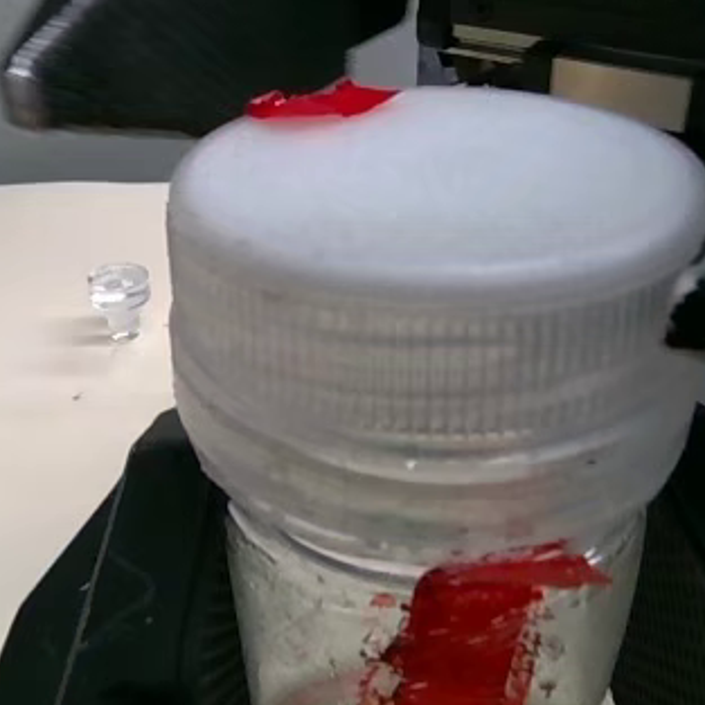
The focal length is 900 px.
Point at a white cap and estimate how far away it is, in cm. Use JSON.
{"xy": [347, 320], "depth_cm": 5.2}
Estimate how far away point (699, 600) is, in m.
0.060
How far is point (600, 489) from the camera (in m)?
0.058
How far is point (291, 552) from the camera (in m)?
0.061
